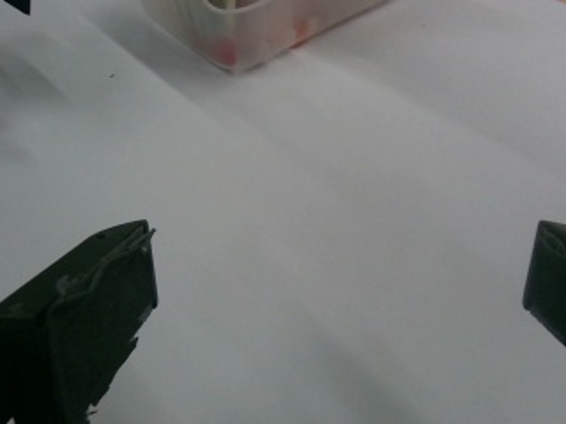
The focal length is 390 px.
- Find the depth of point (377, 341).
- 16.7 cm
- What's the distance to point (338, 269) from the camera position?
- 18.8 cm
- camera to point (280, 341) distance pls
- 16.9 cm
- What's nearer the camera in this picture, point (223, 306) or point (347, 170)?
- Point (223, 306)
- Give me the depth of point (128, 82).
- 28.2 cm
- Distance, point (197, 380) to point (223, 306)?
- 3.3 cm
- Distance, point (377, 341) to point (338, 269)?
- 3.9 cm
- Tell me how far into the scene point (197, 380) sits, measured from the camera.
- 16.1 cm
